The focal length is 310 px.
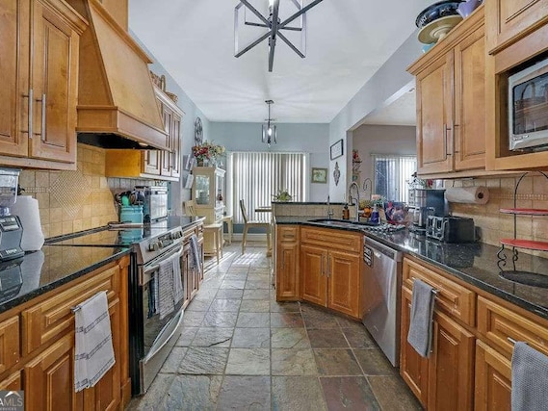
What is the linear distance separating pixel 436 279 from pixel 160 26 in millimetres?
3284

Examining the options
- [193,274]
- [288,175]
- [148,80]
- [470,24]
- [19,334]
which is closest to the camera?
[19,334]

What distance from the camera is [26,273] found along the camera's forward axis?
124cm

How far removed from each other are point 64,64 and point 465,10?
7.70ft

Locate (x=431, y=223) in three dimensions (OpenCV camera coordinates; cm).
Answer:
(115, 13, 230)

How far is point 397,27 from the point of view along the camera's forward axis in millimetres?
3068

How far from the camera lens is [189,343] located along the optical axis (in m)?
2.50

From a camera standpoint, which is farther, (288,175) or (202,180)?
(288,175)

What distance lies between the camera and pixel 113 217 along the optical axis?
2.92m

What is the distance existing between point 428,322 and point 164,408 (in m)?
1.50

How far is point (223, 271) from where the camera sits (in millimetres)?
4590

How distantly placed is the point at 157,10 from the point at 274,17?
1.33m

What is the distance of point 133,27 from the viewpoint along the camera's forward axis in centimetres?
314

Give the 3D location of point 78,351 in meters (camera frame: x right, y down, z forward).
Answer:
(-0.79, 0.59, 1.25)

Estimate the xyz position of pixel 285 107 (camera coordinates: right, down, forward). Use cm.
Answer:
(22, -187, 597)

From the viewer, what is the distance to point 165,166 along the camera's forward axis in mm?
3454

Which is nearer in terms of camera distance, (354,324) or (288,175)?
(354,324)

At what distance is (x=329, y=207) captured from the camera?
3910 mm

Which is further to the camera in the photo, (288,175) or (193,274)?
(288,175)

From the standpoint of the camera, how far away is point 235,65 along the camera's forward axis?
4081mm

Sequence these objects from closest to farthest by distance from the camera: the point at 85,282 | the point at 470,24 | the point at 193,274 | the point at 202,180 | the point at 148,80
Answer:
the point at 85,282, the point at 470,24, the point at 148,80, the point at 193,274, the point at 202,180

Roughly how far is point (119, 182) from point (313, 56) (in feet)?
8.60

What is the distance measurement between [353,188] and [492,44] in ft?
7.91
